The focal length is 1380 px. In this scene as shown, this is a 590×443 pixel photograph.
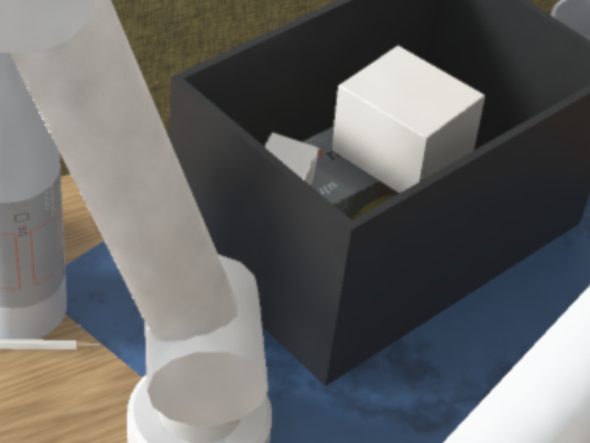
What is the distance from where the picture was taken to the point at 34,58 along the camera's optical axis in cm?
71.7

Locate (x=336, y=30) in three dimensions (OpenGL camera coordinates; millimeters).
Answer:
(33, 156, -1135)

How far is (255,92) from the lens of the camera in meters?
1.11

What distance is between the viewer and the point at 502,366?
108.5cm

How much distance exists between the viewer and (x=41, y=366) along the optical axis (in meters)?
1.04

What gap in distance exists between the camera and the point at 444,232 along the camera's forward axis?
1037 millimetres

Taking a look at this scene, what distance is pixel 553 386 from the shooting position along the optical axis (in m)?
0.65

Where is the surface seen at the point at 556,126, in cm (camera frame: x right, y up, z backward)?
(19.9, 7.2, -106.0)

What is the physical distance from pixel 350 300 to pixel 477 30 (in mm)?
320

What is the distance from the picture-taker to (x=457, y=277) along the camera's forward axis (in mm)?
1101

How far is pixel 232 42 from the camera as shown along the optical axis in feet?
5.58

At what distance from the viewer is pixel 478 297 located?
3.726 feet

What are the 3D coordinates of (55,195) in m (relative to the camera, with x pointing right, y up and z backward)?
(-0.172, 0.019, -0.982)
